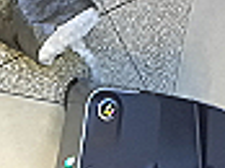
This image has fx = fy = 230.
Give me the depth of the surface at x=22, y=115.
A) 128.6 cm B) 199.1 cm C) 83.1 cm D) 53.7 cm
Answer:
C)
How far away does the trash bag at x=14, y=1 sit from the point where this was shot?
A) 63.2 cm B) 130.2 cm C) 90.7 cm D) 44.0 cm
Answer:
A)
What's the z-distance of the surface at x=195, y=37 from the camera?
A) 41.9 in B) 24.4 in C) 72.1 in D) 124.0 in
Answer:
A)
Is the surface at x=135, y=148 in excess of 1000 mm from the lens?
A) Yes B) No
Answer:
B)
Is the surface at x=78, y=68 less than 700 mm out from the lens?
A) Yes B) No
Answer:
B)
